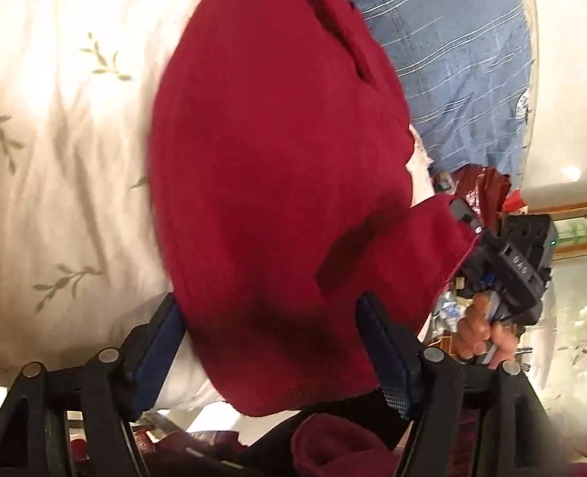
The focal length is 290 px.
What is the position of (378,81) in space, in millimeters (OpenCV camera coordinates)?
(100, -177, 288)

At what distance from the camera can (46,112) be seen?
0.06 metres

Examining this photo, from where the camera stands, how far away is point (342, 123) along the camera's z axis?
191 mm

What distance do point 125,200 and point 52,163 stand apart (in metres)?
0.03

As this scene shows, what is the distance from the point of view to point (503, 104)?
1.905 ft

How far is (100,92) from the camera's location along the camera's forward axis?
0.07 meters

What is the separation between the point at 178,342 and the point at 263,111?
0.10 m

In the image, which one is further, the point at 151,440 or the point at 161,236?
the point at 151,440

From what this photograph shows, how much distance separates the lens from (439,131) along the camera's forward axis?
63.4 cm

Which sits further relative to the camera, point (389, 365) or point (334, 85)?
point (334, 85)

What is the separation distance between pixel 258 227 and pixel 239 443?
0.34m

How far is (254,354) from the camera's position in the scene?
0.12m

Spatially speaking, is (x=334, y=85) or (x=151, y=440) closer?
(x=334, y=85)

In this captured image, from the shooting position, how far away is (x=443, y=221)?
198 millimetres

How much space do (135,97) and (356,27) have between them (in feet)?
0.91

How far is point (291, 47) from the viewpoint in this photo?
0.484ft

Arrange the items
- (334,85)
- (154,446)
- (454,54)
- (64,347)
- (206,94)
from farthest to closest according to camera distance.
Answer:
(454,54) > (154,446) > (334,85) > (206,94) > (64,347)

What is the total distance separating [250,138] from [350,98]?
137 mm

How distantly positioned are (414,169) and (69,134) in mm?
535

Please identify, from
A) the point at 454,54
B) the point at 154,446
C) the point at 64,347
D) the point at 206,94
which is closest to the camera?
the point at 64,347

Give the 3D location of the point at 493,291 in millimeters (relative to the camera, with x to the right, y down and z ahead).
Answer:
(222, 62, 264)

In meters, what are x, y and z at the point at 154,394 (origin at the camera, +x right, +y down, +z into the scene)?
(-0.043, 0.050, 0.075)

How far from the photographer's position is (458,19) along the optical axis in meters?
0.37
